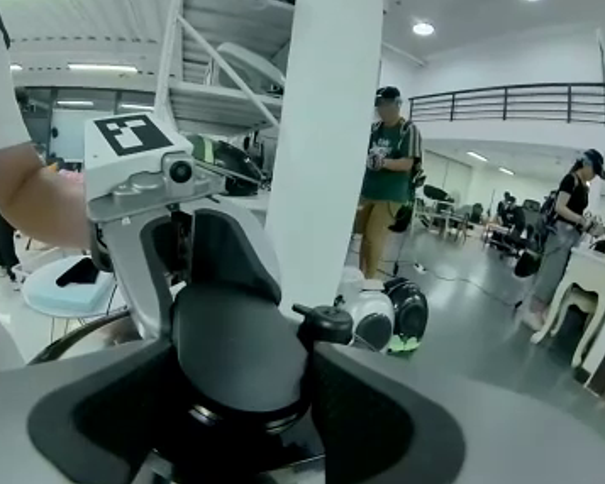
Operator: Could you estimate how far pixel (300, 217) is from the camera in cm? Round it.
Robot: 87
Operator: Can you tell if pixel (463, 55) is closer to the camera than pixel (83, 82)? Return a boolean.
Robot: False
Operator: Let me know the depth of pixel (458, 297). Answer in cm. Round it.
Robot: 249
